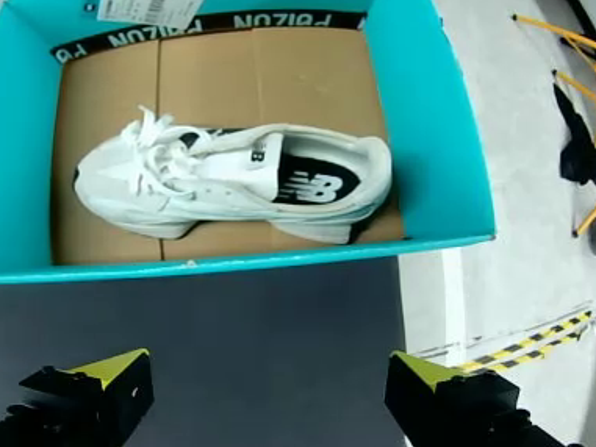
depth of the spot at pixel column 399, row 66
Tell me briefly. -> Roughly 11.7 inches from the viewpoint.
How much further from the lens than the spot at pixel column 17, row 416 is the spot at pixel column 215, row 143? Tell me briefly. -> By about 7.9 inches.
Estimate how far from the lens the spot at pixel column 133, row 186 is. Tell me briefly. -> The spot at pixel column 133, row 186 sits about 9.5 inches away.
